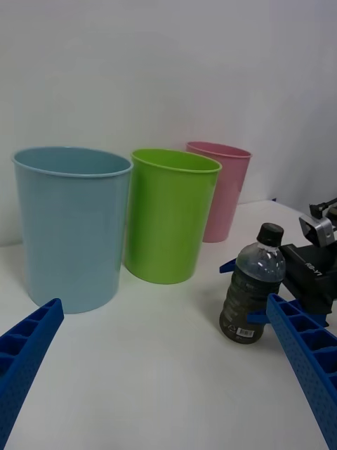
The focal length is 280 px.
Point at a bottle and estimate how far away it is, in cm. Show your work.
Position in the image: (252, 291)
Opposite edges: (232, 275), (278, 291)
Apparent span = √((278 - 232)² + (291 - 275)²) = 49 px
Real span ≈ 5.8 cm
Depth = focal length · real span / apparent span = 280 · 5.8 / 49 = 33.1 cm
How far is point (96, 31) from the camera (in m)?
0.455
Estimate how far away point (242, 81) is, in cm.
68.9
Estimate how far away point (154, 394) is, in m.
0.304
